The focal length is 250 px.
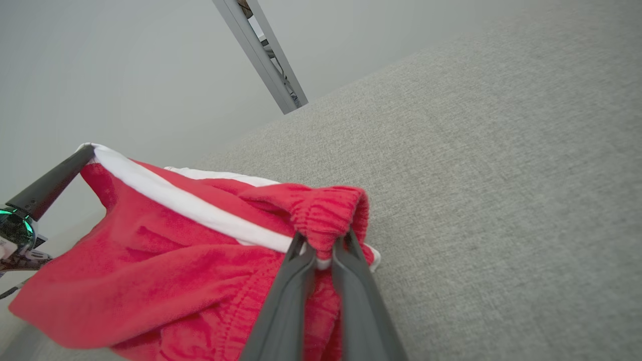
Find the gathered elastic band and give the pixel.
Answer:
(321,212)

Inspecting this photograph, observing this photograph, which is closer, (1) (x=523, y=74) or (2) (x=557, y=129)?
(2) (x=557, y=129)

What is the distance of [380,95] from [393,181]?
121 millimetres

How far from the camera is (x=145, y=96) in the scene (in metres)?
0.543

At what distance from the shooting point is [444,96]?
18.6 cm

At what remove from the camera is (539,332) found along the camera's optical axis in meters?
0.081

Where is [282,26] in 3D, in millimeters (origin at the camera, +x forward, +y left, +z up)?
(480, 75, 340)

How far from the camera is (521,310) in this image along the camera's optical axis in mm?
86

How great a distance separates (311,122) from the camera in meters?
0.251

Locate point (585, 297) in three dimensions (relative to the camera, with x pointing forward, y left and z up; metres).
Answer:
(0.081, -0.092, -0.034)

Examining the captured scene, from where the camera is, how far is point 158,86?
53.0cm

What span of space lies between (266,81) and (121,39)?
28.5cm

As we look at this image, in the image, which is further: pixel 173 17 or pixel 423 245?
pixel 173 17

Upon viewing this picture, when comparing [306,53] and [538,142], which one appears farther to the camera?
[306,53]

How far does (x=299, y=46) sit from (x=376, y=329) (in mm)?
571

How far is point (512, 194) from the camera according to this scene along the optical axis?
0.115 m

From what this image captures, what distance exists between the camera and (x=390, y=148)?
0.169 meters

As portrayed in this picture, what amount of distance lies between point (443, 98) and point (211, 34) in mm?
485
